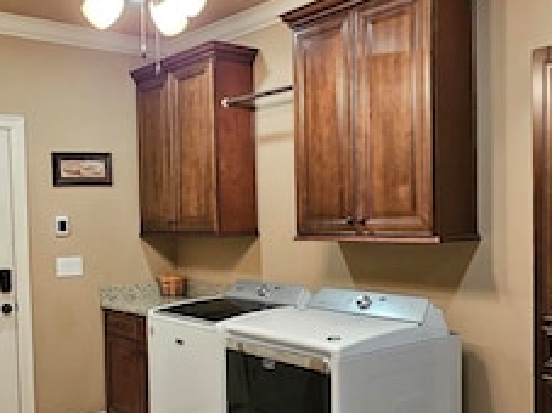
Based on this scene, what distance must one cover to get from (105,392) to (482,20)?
3.06 m

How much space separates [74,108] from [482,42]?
245cm

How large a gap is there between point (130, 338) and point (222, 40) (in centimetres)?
187

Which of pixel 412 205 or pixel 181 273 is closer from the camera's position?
pixel 412 205

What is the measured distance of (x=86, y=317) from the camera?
4167 millimetres

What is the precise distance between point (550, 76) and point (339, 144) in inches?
34.2

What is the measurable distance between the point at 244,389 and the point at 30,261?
1809 millimetres

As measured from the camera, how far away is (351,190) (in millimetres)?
2958

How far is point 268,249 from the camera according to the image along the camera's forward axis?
381 cm

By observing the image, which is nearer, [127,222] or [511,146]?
[511,146]

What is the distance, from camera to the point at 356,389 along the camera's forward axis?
2.43 m

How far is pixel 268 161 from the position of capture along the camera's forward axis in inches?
149

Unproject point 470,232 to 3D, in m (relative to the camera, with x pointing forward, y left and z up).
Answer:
(2.83, -0.79, -0.11)

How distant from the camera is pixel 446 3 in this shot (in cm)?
274

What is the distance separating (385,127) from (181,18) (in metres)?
1.00

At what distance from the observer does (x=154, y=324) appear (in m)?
3.33

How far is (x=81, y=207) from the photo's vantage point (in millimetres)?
4153

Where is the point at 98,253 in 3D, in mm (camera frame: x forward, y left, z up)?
(4210, 1127, -302)

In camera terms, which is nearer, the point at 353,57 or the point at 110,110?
the point at 353,57

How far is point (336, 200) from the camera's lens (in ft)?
9.92

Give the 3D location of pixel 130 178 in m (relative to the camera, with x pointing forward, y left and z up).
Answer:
(4.37, 0.96, 0.18)
